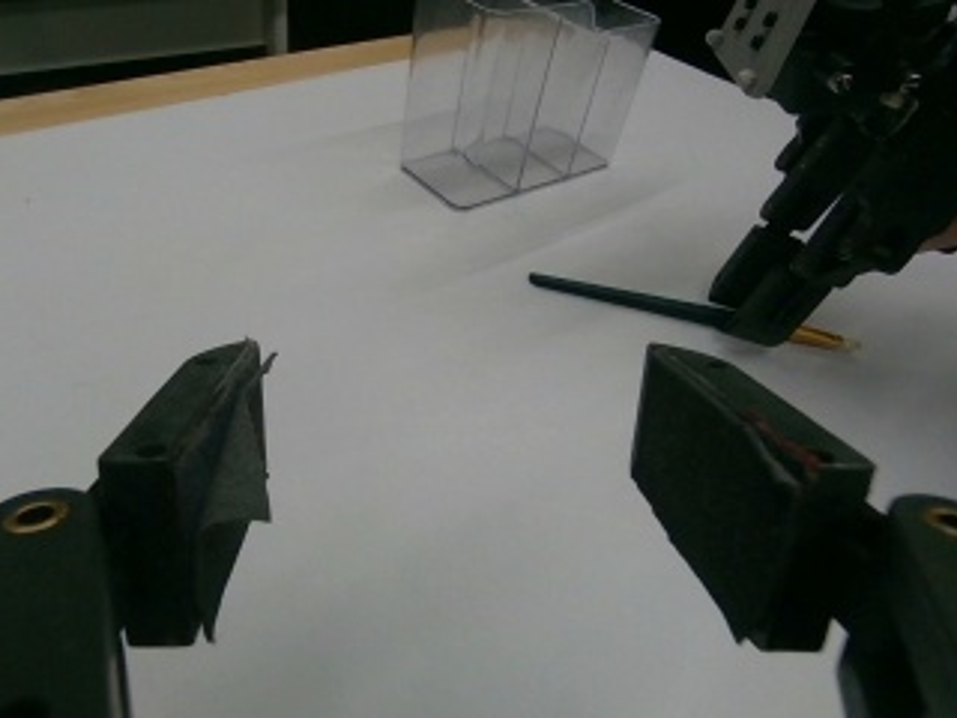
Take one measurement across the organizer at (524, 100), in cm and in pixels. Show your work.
True size: about 14.1 cm
Opposite edges: (405, 104), (629, 104)
Apparent size = 629 - 405 = 224 px
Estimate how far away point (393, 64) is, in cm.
54.7
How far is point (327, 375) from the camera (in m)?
0.290
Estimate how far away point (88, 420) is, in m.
0.269
